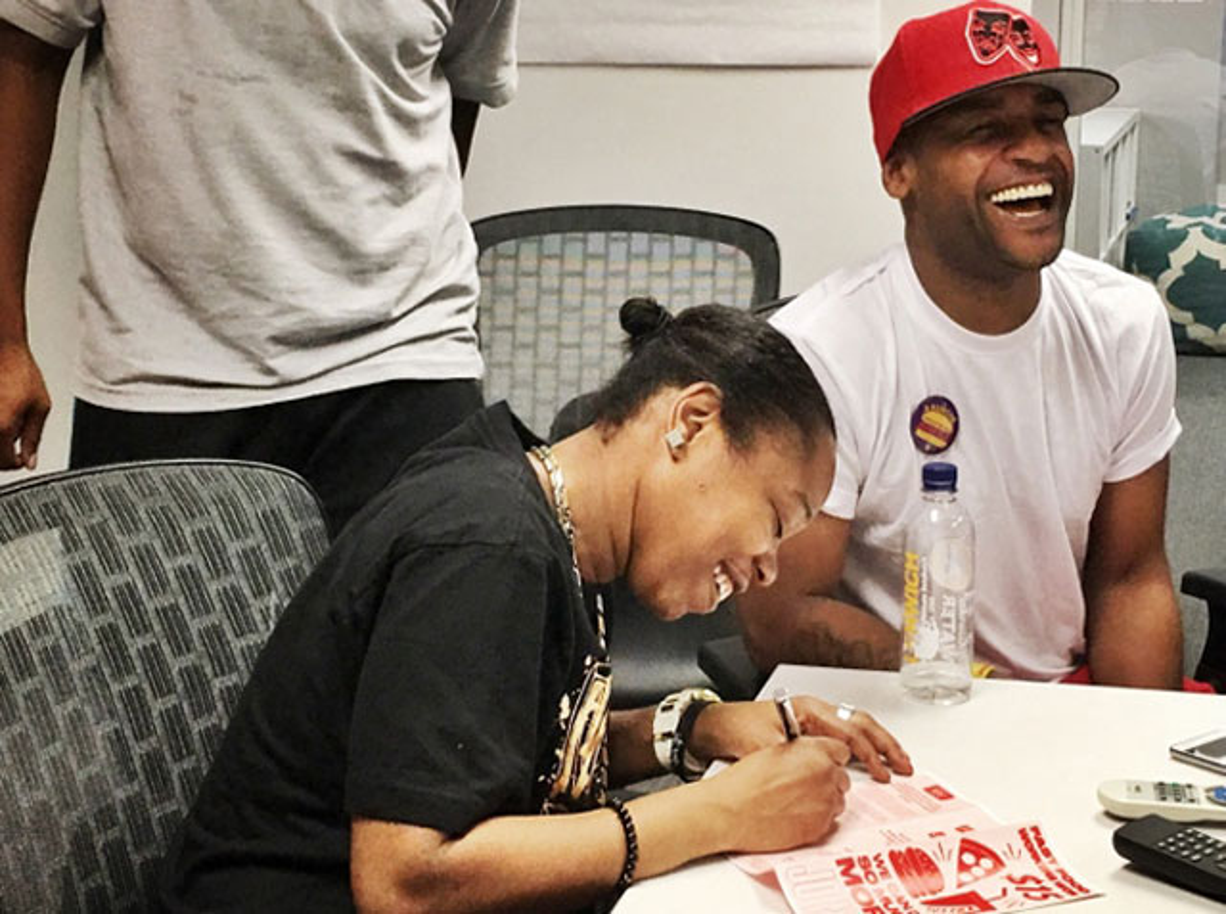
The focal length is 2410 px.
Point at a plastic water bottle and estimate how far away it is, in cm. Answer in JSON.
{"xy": [939, 593], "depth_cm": 218.5}
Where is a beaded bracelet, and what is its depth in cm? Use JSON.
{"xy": [629, 845], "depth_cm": 170.1}
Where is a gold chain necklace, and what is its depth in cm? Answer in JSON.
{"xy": [567, 525], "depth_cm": 180.4}
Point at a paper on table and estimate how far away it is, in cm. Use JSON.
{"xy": [885, 819], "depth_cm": 177.9}
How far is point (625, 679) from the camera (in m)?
2.742
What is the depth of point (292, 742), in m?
1.728
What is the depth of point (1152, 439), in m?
2.375
